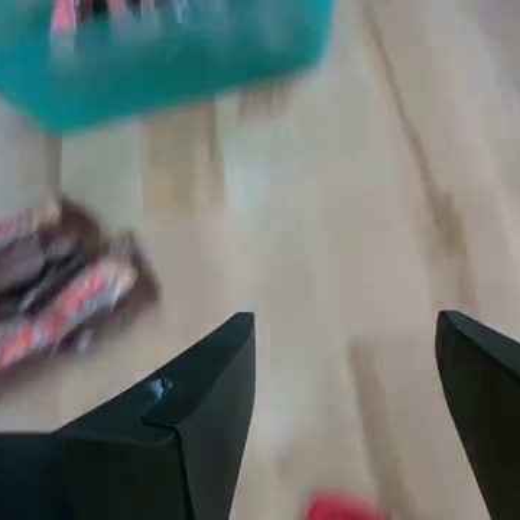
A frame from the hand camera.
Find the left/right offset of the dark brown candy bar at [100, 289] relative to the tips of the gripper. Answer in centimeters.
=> left by 10.4 centimeters
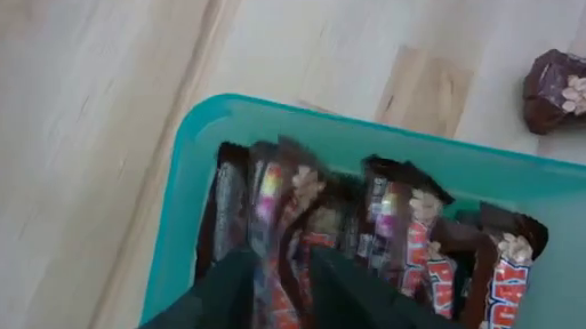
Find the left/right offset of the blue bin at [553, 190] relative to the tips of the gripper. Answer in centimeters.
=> right by 12.8 centimeters
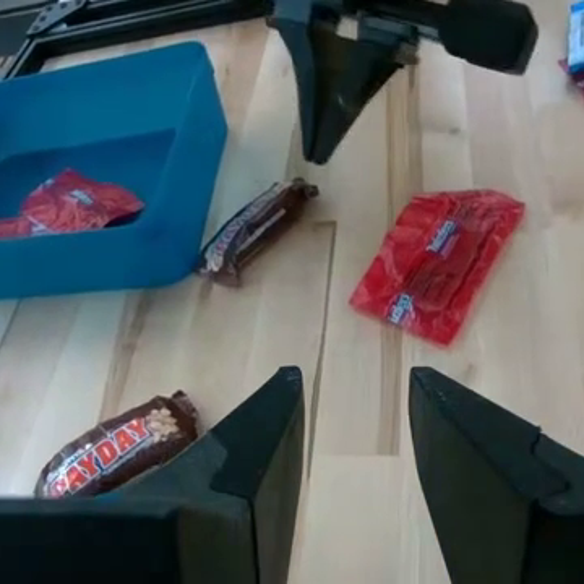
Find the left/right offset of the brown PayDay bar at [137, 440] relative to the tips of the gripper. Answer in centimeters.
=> left by 9.8 centimeters
